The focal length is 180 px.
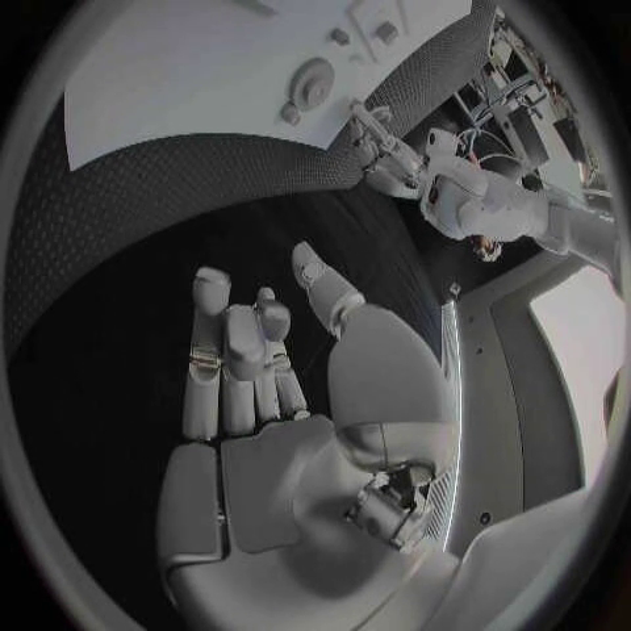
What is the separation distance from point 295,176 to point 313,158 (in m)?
0.05

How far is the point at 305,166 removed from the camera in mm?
336

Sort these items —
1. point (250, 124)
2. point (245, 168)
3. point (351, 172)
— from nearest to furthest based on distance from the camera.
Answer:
point (250, 124)
point (245, 168)
point (351, 172)

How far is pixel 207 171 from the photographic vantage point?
0.17 metres

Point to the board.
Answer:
(199, 67)

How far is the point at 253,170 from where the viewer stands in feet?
0.79

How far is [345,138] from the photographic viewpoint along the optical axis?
0.32 meters

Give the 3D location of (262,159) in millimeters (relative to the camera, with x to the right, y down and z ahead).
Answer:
(-75, -195, 232)

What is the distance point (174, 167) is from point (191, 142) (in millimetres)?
29

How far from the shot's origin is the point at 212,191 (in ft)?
0.69

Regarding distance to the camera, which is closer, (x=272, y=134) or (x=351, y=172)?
(x=272, y=134)

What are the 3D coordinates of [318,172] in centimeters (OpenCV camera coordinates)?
(2.2, -29.4, 40.2)

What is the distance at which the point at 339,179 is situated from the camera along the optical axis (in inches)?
21.23

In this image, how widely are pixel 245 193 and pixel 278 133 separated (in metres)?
0.11

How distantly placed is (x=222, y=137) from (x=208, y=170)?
0.04 m

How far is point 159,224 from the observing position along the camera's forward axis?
0.17 m

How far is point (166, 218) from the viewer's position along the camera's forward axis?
178 mm

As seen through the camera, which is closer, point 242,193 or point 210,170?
point 210,170
